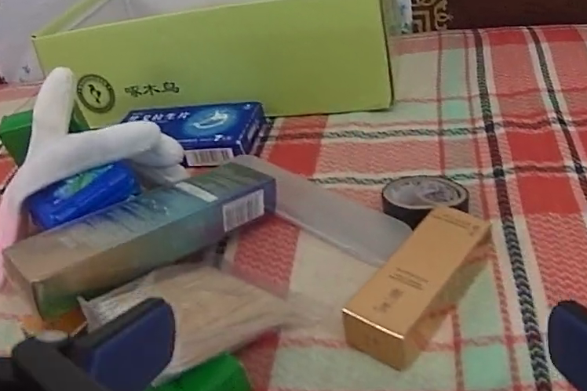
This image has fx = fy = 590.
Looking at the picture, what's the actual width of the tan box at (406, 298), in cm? roughly 3.4 cm
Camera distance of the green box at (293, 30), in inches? 15.0 in.
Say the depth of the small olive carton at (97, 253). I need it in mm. The depth is 234 mm.
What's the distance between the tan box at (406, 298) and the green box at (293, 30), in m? Best guess: 0.213 m.
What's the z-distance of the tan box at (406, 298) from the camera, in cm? 23.7 cm.
